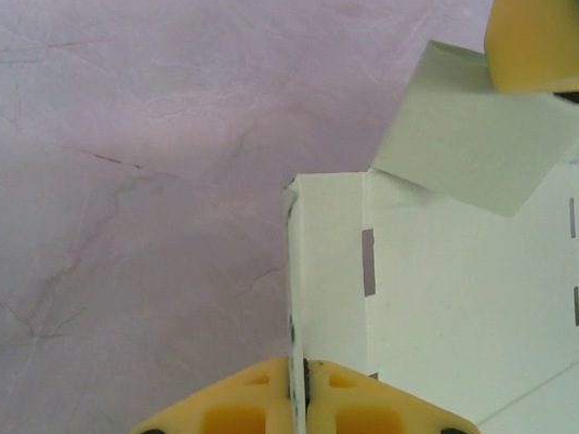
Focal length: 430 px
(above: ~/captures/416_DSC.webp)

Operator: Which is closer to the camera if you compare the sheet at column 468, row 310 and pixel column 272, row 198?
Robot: the sheet at column 468, row 310
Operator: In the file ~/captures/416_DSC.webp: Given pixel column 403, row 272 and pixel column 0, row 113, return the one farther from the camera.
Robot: pixel column 0, row 113
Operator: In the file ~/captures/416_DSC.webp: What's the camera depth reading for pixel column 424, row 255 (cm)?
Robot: 14cm
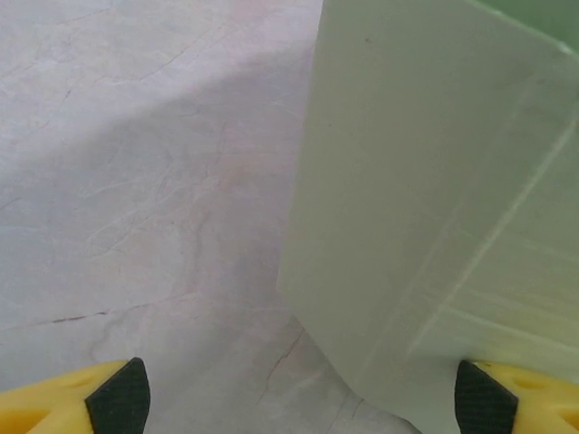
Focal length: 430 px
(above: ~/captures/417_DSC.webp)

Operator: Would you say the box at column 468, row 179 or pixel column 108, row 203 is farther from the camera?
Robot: pixel column 108, row 203
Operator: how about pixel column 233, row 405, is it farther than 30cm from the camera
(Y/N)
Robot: N
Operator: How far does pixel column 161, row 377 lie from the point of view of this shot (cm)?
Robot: 14cm
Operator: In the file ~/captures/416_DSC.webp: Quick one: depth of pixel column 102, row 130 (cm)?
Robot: 17cm
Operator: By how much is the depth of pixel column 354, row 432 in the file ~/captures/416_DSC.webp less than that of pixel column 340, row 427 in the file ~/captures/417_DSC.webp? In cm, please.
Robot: 7cm
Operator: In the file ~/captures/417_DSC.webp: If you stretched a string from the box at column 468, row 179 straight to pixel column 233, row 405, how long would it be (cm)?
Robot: 11cm
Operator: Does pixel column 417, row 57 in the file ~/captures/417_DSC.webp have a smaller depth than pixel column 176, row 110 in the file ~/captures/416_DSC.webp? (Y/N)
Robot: Y
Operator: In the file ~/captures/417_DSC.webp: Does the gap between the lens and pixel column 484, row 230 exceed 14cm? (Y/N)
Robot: N
